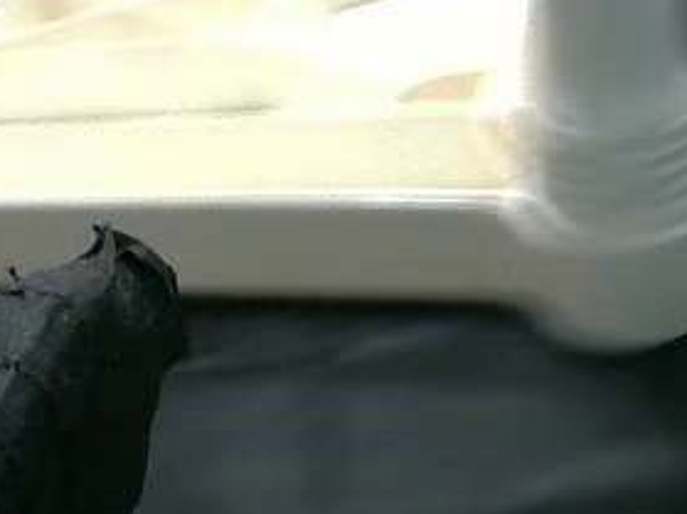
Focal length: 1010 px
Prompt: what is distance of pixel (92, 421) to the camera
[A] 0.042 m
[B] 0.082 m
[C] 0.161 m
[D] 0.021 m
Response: B

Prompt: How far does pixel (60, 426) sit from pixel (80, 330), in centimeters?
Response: 0.8 cm

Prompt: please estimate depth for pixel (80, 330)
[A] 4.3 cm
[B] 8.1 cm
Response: B

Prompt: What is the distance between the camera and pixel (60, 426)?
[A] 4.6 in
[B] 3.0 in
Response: B

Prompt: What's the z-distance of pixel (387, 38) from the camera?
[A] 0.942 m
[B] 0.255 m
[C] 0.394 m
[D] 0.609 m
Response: C

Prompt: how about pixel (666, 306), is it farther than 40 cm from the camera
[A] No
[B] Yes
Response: A

